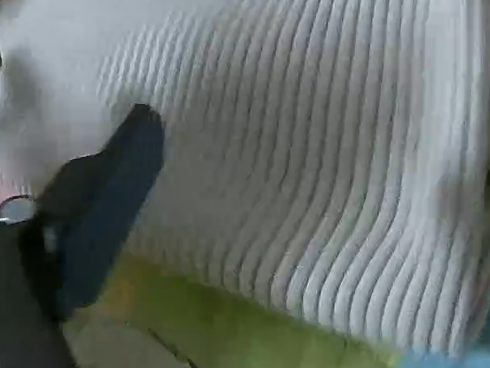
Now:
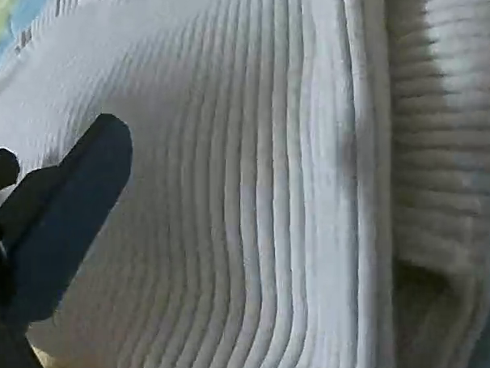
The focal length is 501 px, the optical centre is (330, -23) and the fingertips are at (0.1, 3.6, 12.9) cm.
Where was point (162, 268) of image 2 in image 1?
[237, 153]
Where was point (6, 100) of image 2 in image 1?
out of view
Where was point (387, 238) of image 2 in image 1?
[480, 142]
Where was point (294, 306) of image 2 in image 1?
[387, 194]
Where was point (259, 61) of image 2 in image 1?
out of view
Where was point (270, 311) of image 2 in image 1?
[360, 198]
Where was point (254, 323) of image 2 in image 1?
[341, 205]
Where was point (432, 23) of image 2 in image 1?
out of view
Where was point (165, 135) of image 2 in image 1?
[250, 40]
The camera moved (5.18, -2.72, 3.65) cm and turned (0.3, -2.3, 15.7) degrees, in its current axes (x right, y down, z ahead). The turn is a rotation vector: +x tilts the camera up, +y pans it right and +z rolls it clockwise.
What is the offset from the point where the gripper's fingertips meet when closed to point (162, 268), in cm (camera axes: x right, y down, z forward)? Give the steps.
In image 1: (237, 153)
Lens distortion: too large to triangulate
Depth by eye ≈ 13.6 cm
Right of the camera ≈ -5.4 cm
Down from the camera ≈ 9.4 cm
Offset = (right, down, depth) − fingertips = (-5.4, 9.4, 13.6) − (0.1, 3.6, 12.9) = (-5.5, 5.8, 0.7) cm
Would closing now pinch that exact spot? no
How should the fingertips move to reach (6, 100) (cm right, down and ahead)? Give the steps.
In image 1: out of view, so can't triangulate
Depth by eye ≈ 27.9 cm
Right of the camera ≈ -21.9 cm
Down from the camera ≈ 8.3 cm
Offset = (right, down, depth) − fingertips = (-21.9, 8.3, 27.9) − (0.1, 3.6, 12.9) = (-22.0, 4.7, 15.0) cm
Would closing now pinch that exact spot? no
